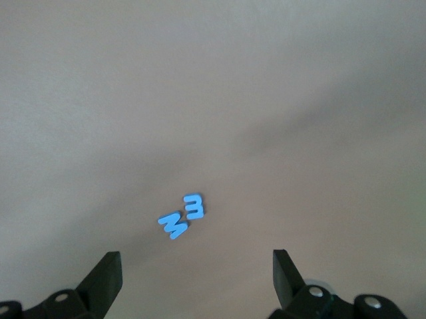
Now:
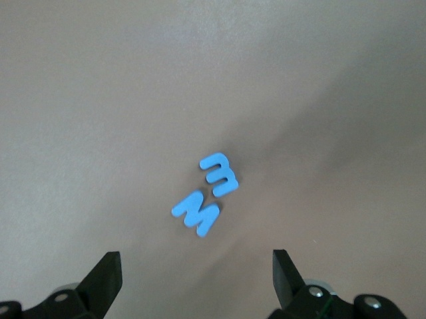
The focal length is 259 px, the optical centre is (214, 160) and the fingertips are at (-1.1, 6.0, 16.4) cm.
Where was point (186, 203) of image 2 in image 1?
[168, 218]
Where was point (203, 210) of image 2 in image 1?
[177, 224]
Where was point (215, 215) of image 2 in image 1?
[184, 229]
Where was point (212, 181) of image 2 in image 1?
[187, 209]
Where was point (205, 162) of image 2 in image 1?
[187, 198]
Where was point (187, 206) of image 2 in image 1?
[169, 219]
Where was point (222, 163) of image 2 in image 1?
[197, 201]
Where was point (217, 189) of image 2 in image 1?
[189, 214]
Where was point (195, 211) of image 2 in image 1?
[172, 223]
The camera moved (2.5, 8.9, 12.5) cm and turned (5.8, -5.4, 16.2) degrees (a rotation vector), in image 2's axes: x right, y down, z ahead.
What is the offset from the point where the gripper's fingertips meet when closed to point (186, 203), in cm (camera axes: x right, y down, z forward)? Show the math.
In image 1: (168, 218)
Lens distortion: small
Corrected for the turn = (168, 218) rotated by (-5.8, 5.4, -16.2) degrees = (214, 253)
Shift in y = 253 - 203 = 50 px
Pixels from centre = 253 - 160 = 93 px
Depth = (focal length * move down - pixels from centre * move ahead) / shift = (259 * 8.9 - 93 * 12.5) / 50 = (2305.1 - 1162.5) / 50 = 1142.6 / 50 = 22.9 cm
Right of the camera = (x - centre x) * depth / focal length = (186 - 214) * 22.9 / 259 = -2.5 cm
Down from the camera = (y - centre y) * depth / focal length = (203 - 160) * 22.9 / 259 = 3.8 cm
From the fingertips = (right, down, depth) - fingertips = (-2.5, 3.8, 22.9) - (-1.1, 6.0, 16.4) = (-1.4, -2.2, 6.5) cm
Between the fingers? no
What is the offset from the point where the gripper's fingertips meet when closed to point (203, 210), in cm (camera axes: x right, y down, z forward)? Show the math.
In image 1: (177, 224)
Lens distortion: small
Corrected for the turn = (177, 224) rotated by (-5.8, 5.4, -16.2) degrees = (224, 256)
Shift in y = 256 - 210 = 46 px
Pixels from centre = 256 - 160 = 96 px
Depth = (focal length * move down - pixels from centre * move ahead) / shift = (259 * 8.9 - 96 * 12.5) / 46 = (2305.1 - 1200) / 46 = 1105.1 / 46 = 24.0 cm
Right of the camera = (x - centre x) * depth / focal length = (203 - 214) * 24.0 / 259 = -1.0 cm
Down from the camera = (y - centre y) * depth / focal length = (210 - 160) * 24.0 / 259 = 4.6 cm
From the fingertips = (right, down, depth) - fingertips = (-1.0, 4.6, 24.0) - (-1.1, 6.0, 16.4) = (0.1, -1.4, 7.6) cm
Between the fingers? no
